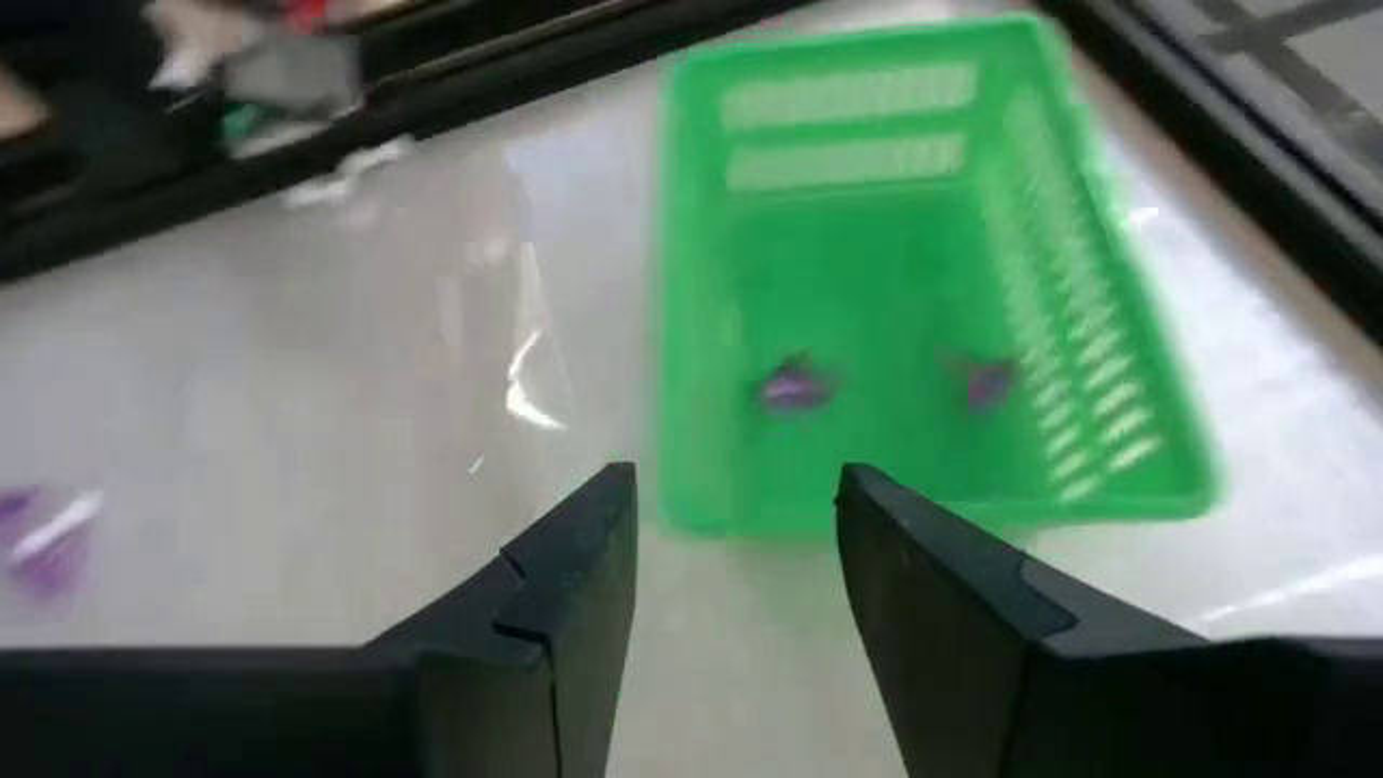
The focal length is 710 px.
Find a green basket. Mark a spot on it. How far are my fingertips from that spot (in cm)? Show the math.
Where the fingertips would meet: pixel (755, 502), depth ≈ 10.9 cm
Green basket: pixel (908, 282), depth ≈ 23.1 cm
Forward = object depth - fingertip depth = 23.1 - 10.9 = 12.2 cm
Right of the fingertips ≈ 6.2 cm
Down from the fingertips ≈ -5.2 cm
Distance = √(forward² + right² + down²) = √(12.2² + 6.2² + (-5.2)²) = 14.6 cm
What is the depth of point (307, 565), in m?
0.21
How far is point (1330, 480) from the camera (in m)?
0.19
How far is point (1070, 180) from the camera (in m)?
0.18
